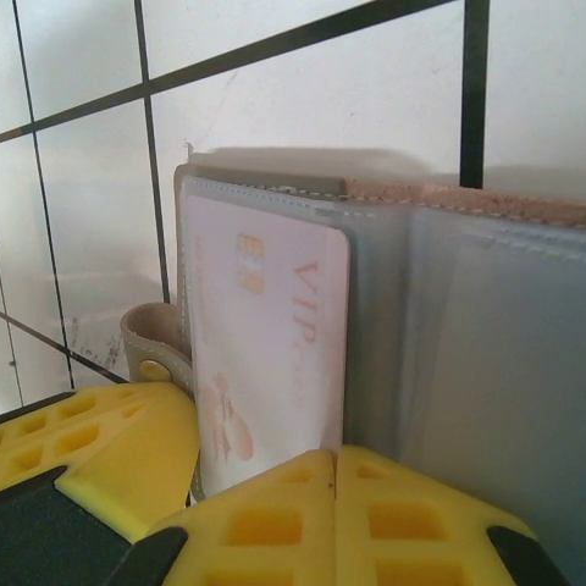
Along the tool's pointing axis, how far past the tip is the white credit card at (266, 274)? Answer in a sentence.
Counting only the direction the gripper points, the white credit card at (266, 274) is ahead of the jaw tips by 17 mm.

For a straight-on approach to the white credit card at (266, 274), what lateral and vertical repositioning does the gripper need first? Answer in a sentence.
The planar move that aligns the end effector with the white credit card at (266, 274) is 13 mm left and 35 mm up.

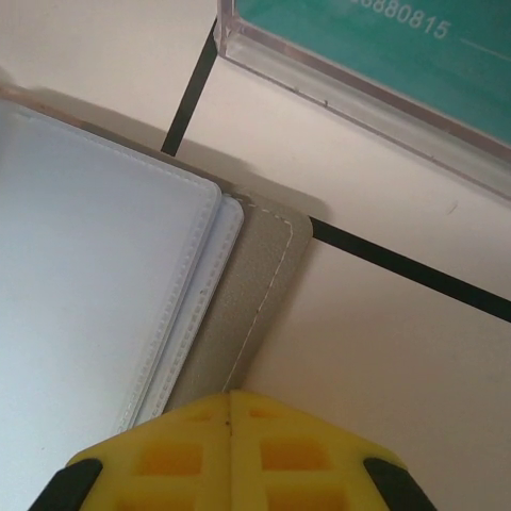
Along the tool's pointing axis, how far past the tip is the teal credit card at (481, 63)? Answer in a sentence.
Counting only the direction the gripper points, the teal credit card at (481, 63) is ahead of the jaw tips by 6 mm.

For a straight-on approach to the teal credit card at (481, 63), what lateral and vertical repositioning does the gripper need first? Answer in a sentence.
The planar move that aligns the end effector with the teal credit card at (481, 63) is 40 mm right and 71 mm up.

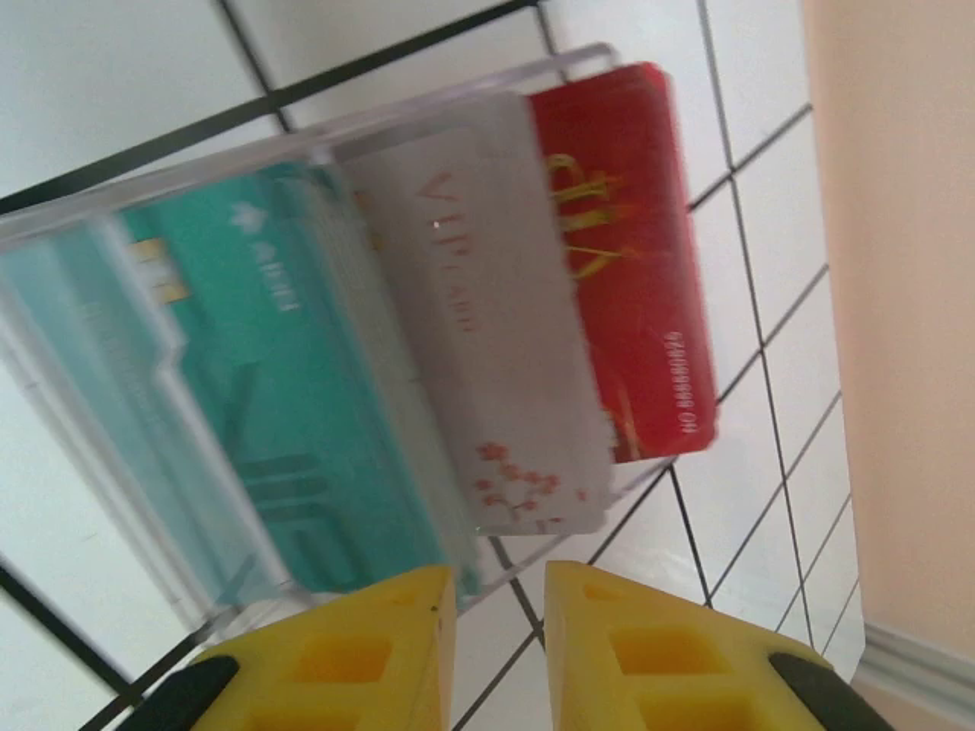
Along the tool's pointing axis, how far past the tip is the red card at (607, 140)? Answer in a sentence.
Counting only the direction the gripper points, the red card at (607, 140) is ahead of the jaw tips by 59 mm.

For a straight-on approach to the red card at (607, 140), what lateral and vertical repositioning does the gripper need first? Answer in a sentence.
The planar move that aligns the end effector with the red card at (607, 140) is 22 mm right and 60 mm up.

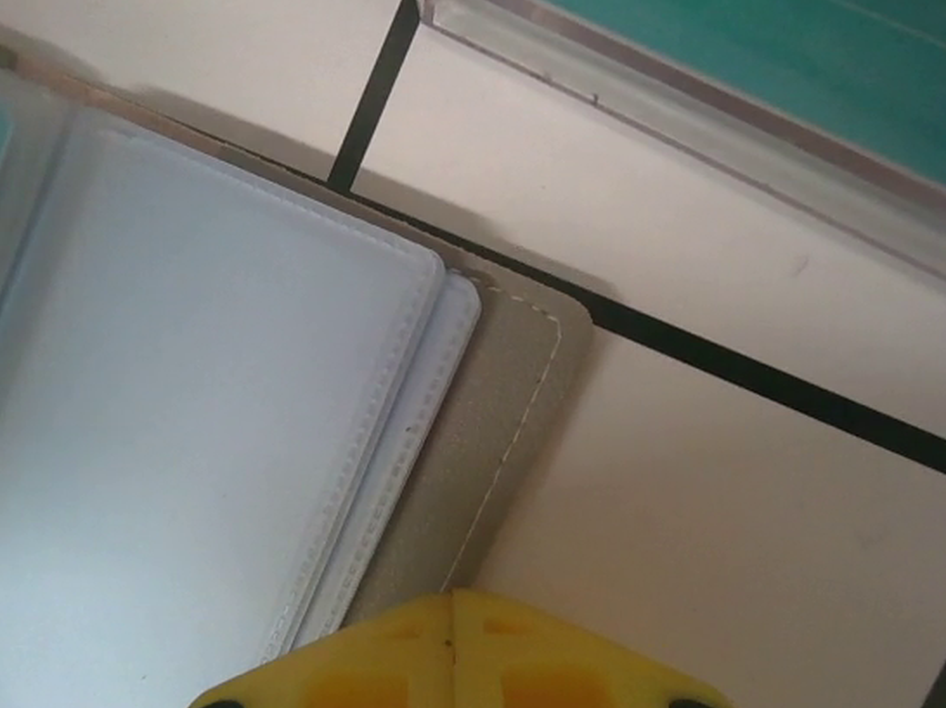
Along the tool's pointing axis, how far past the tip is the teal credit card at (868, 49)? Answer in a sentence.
Counting only the direction the gripper points, the teal credit card at (868, 49) is ahead of the jaw tips by 8 mm.

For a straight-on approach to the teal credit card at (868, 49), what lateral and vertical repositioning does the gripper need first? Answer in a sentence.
The planar move that aligns the end effector with the teal credit card at (868, 49) is 41 mm right and 71 mm up.

